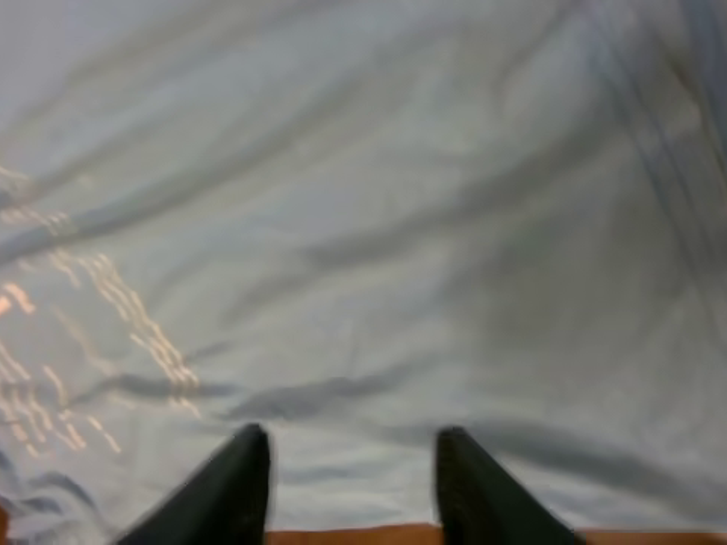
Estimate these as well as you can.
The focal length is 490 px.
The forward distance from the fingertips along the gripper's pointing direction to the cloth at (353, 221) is 0.108 metres.
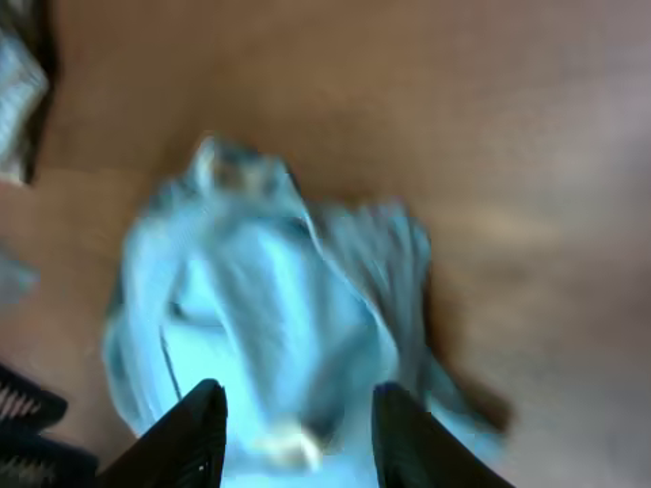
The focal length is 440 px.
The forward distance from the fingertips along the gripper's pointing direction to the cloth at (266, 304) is 0.073 metres.
